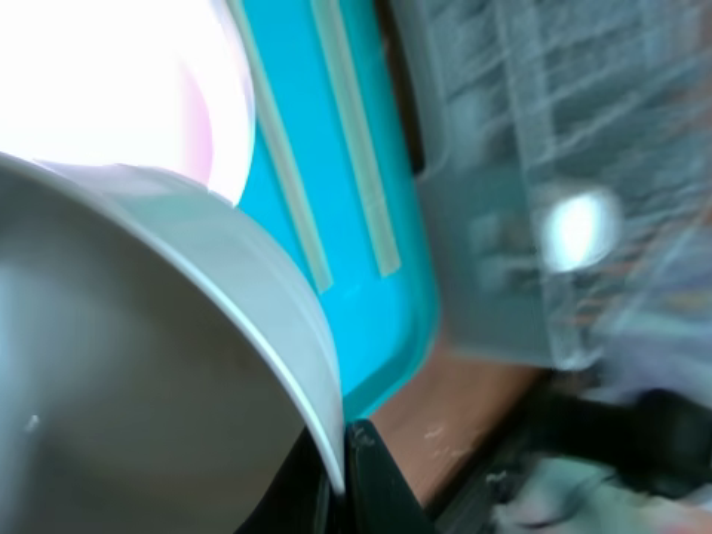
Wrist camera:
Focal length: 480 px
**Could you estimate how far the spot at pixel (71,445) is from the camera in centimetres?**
13.2 cm

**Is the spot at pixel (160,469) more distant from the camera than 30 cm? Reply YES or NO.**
NO

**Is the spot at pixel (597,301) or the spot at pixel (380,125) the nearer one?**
the spot at pixel (380,125)

